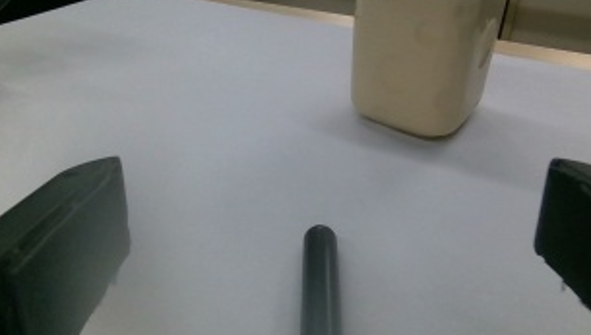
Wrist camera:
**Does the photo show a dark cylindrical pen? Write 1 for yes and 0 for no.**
1

